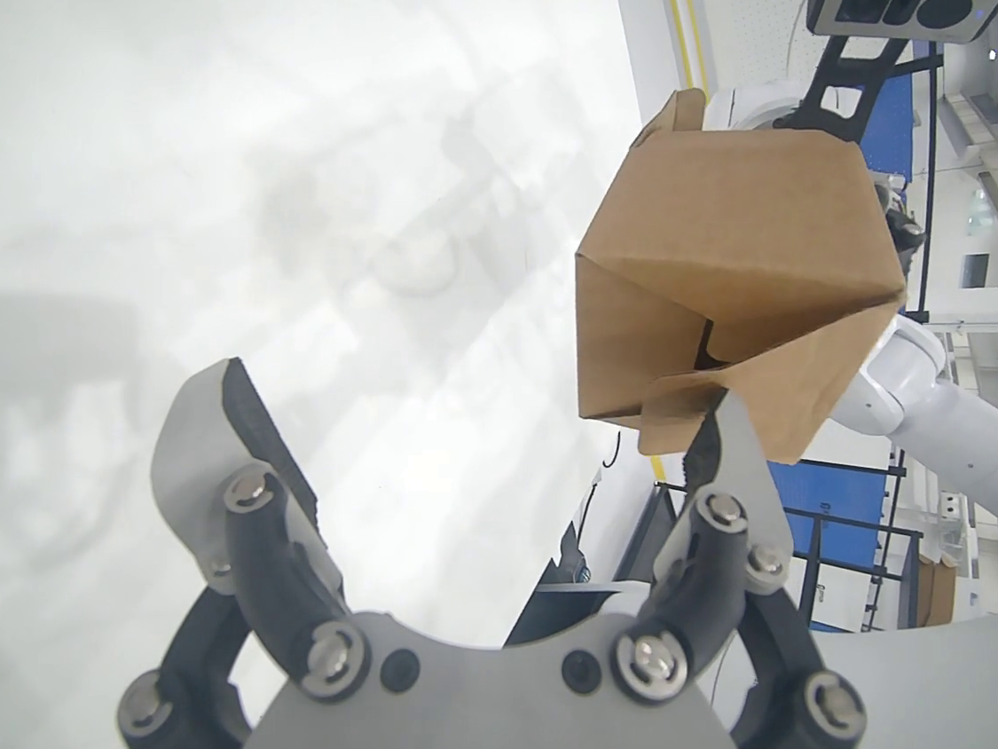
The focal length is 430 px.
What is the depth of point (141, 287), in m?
0.182
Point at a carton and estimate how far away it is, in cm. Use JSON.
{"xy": [740, 262], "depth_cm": 10.7}
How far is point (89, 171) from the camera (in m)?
0.164
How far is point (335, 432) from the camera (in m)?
0.262
